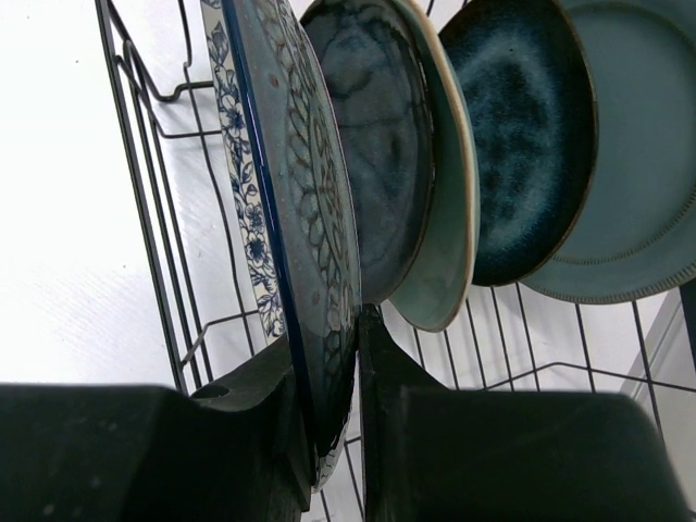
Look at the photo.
Between the spot at [314, 349] and the spot at [532, 330], the object deeper in the scene is the spot at [532, 330].
The z-distance from the camera to the spot at [310, 415] is 9.2 cm.
Between the spot at [412, 188] and the spot at [518, 266], the lens is nearest to the spot at [412, 188].
Between the spot at [629, 331] and the spot at [336, 395], the more distant from the lens is the spot at [629, 331].
